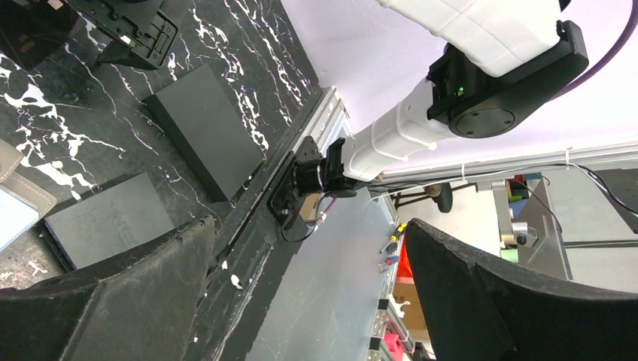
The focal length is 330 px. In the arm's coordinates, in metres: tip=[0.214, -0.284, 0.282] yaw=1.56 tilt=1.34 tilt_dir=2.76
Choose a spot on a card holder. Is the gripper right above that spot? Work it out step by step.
Card holder: pixel (27, 202)
Where the gripper would land: (68, 242)
Offset right in the picture ≈ -0.035 m
Offset up in the picture ≈ 0.028 m
Picture right, in the arm's axes = (cos(yaw), sin(yaw)) = (cos(1.56), sin(1.56)) = (0.011, 1.000)
Picture up, in the arm's axes = (-sin(yaw), cos(yaw)) = (-1.000, 0.011)
Move = offset right * picture right + offset up * picture up = -0.035 * (0.011, 1.000) + 0.028 * (-1.000, 0.011) = (-0.028, -0.035) m
Target = tip + move = (0.214, -0.284) + (-0.028, -0.035) = (0.186, -0.319) m
Distance to move = sqrt((-0.028)^2 + (-0.035)^2) = 0.045 m
Lined up (within 0.02 m)? 0.045 >= 0.02, so no
